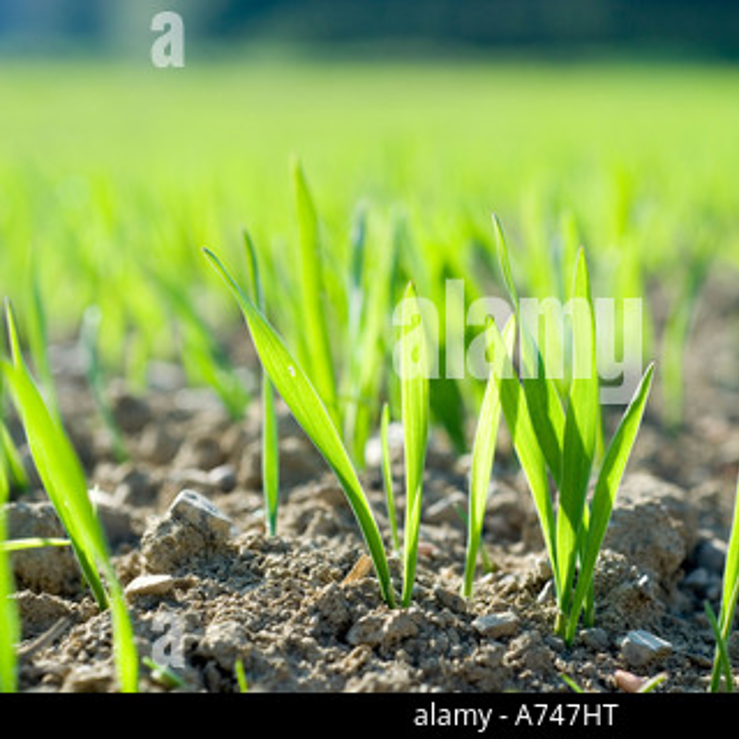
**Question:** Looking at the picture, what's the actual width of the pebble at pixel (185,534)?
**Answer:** Somewhere near 0.013 meters.

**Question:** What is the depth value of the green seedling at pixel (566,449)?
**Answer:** Its depth is about 0.381 meters.

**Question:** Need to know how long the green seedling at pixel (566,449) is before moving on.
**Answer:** Around 0.096 meters long.

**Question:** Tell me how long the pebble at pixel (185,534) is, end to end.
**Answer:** Around 0.022 meters, longest side.

